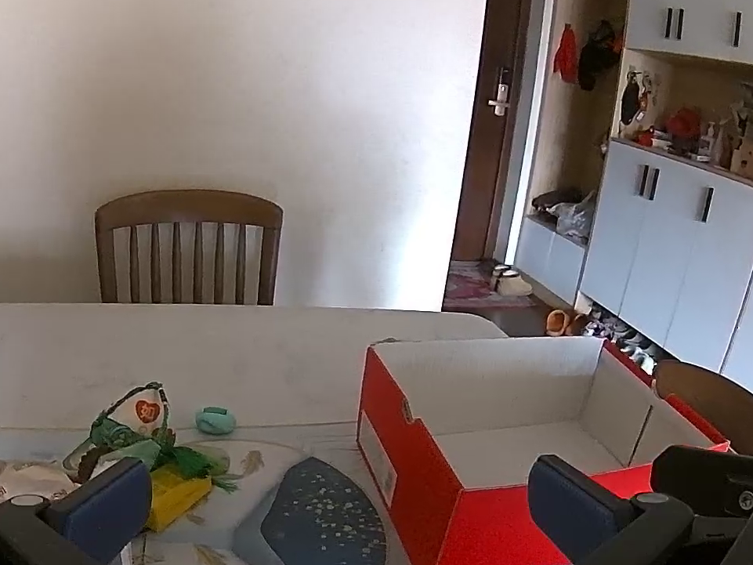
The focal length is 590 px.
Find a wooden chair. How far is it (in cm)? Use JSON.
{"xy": [189, 249], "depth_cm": 141.5}
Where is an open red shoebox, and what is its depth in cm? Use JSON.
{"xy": [457, 506], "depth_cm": 36.2}
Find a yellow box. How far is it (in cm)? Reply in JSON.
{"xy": [179, 498], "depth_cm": 45.0}
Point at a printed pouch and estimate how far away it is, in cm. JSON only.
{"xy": [140, 408], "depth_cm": 47.6}
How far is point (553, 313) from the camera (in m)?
2.823
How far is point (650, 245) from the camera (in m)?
2.302
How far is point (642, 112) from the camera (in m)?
2.455
